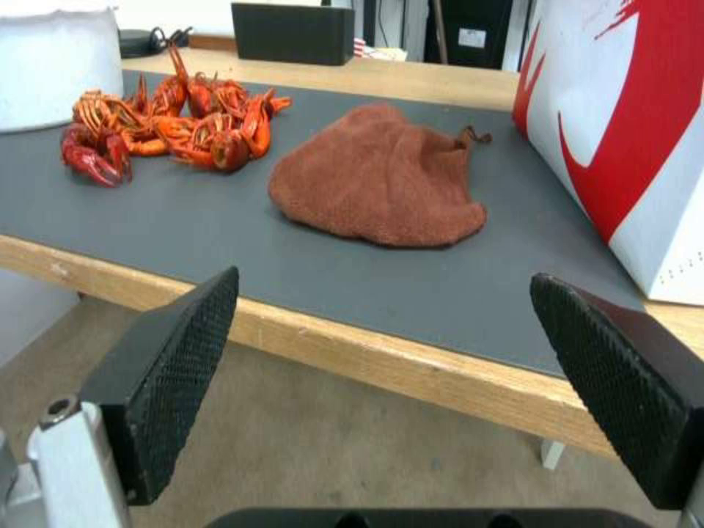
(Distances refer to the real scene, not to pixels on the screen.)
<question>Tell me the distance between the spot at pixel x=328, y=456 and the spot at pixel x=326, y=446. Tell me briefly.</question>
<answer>About 22 millimeters apart.</answer>
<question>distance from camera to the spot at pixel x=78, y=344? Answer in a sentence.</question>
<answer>The spot at pixel x=78, y=344 sits about 1265 millimeters away.</answer>
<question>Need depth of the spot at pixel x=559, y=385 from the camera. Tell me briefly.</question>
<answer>Around 174 millimeters.</answer>
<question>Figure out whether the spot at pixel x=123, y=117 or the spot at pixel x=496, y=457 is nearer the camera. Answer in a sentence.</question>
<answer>The closer one is the spot at pixel x=123, y=117.</answer>
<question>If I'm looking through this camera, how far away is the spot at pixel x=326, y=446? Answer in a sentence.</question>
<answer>It's about 1004 millimeters away.</answer>
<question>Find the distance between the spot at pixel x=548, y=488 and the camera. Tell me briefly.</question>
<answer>Approximately 927 millimeters.</answer>
